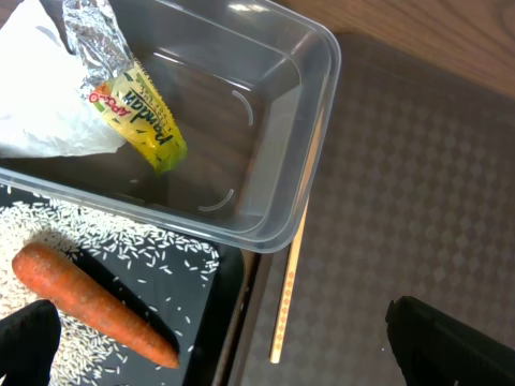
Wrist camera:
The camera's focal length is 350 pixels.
Rotating the image by a half turn, which half holds the orange carrot, left or right?
a. left
b. right
b. right
Moving the orange carrot away from the photo's centre by pushing: which side is the pusher on, right or left?
a. left
b. right
b. right
